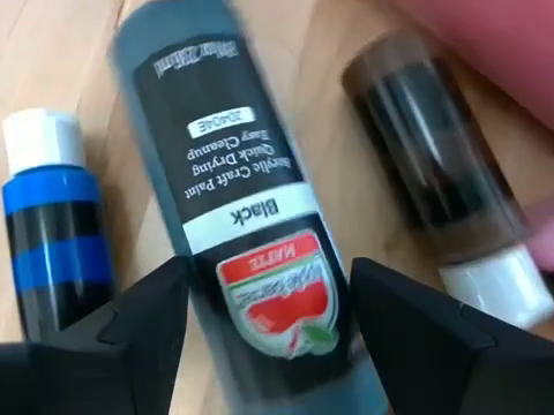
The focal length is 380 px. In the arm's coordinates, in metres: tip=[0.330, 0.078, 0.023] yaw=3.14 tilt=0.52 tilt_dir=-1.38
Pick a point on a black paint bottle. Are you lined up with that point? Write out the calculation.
Black paint bottle: at (230, 208)
Going straight down, the gripper lands at: (276, 276)
Gap right in the image ≈ -0.011 m
Gap up in the image ≈ 0.017 m
Image right, in the arm's axes = (cos(yaw), sin(yaw)) = (cos(3.14), sin(3.14)) = (-1.000, 0.002)
Image up, in the arm's axes = (-sin(yaw), cos(yaw)) = (-0.002, -1.000)
Move = gap right × image right + gap up × image up = -0.011 × (-1.000, 0.002) + 0.017 × (-0.002, -1.000) = (0.011, -0.017) m
Goal = tip + move = (0.330, 0.078) + (0.011, -0.017) = (0.341, 0.061) m
Length of the move = √(0.011² + (-0.017)²) = 0.02025 m
Lined up (within 0.02 m)? 0.02025 ≥ 0.02, so no
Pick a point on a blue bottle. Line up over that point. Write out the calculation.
Blue bottle: at (53, 225)
Going straight down, the gripper lands at: (276, 276)
Gap right in the image ≈ -0.072 m
Gap up in the image ≈ 0.016 m
Image right, in the arm's axes = (cos(yaw), sin(yaw)) = (cos(3.14), sin(3.14)) = (-1.000, 0.002)
Image up, in the arm's axes = (-sin(yaw), cos(yaw)) = (-0.002, -1.000)
Move = gap right × image right + gap up × image up = -0.072 × (-1.000, 0.002) + 0.016 × (-0.002, -1.000) = (0.072, -0.016) m
Goal = tip + move = (0.330, 0.078) + (0.072, -0.016) = (0.402, 0.062) m
Length of the move = √(0.072² + (-0.016)²) = 0.074 m
Lined up to begin with (within 0.02 m)? 0.074 ≥ 0.02, so no
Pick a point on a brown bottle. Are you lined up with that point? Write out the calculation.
Brown bottle: at (436, 186)
Going straight down, the gripper lands at: (276, 276)
Gap right in the image ≈ 0.049 m
Gap up in the image ≈ 0.026 m
Image right, in the arm's axes = (cos(yaw), sin(yaw)) = (cos(3.14), sin(3.14)) = (-1.000, 0.002)
Image up, in the arm's axes = (-sin(yaw), cos(yaw)) = (-0.002, -1.000)
Move = gap right × image right + gap up × image up = 0.049 × (-1.000, 0.002) + 0.026 × (-0.002, -1.000) = (-0.049, -0.026) m
Goal = tip + move = (0.330, 0.078) + (-0.049, -0.026) = (0.281, 0.052) m
Length of the move = √((-0.049)² + (-0.026)²) = 0.055 m
Lined up (within 0.02 m)? 0.055 ≥ 0.02, so no
